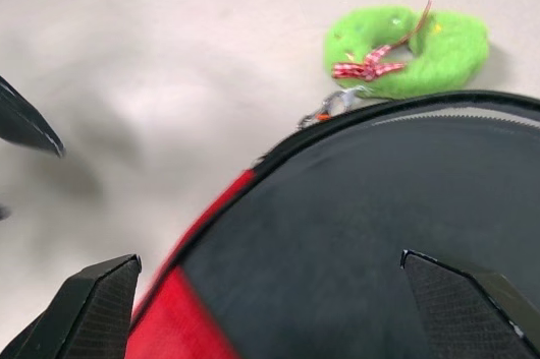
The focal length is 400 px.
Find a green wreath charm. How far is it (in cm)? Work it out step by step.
Position in the image: (447, 43)
Edge pixels: (324, 58), (488, 43)
Apparent size = sqrt((488 - 324)**2 + (58 - 43)**2) = 165 px
Real size ~ 8.6 cm
Distance = focal length * real size / apparent size = 400 * 8.6 / 165 = 20.8 cm
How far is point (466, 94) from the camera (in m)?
0.194
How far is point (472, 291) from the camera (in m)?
0.075
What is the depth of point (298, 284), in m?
0.163
